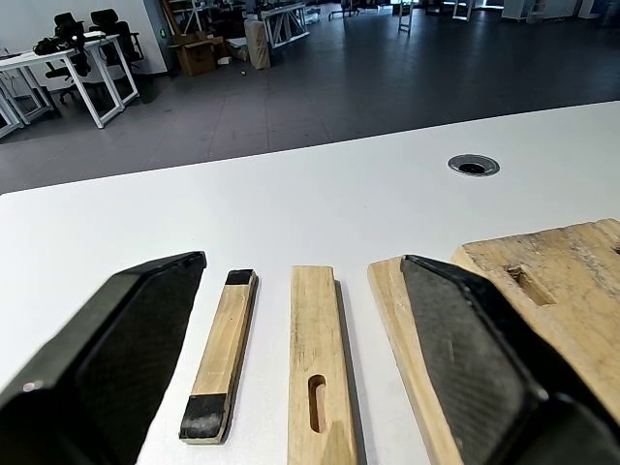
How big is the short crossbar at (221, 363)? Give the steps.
Physical size ≈ 13.1 cm
Edges: (200, 443), (246, 269)
Size in the image = √((246 - 200)² + (443 - 269)²) = 180 px
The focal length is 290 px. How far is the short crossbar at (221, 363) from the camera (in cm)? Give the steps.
Depth = focal length · physical size / size in the image = 290 · 13.1 / 180 = 21.1 cm
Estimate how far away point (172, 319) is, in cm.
7.6
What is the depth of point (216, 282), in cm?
27.6
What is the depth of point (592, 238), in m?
0.230
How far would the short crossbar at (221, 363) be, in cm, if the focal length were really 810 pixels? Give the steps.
Depth = focal length · physical size / size in the image = 810 · 13.1 / 180 = 59.0 cm
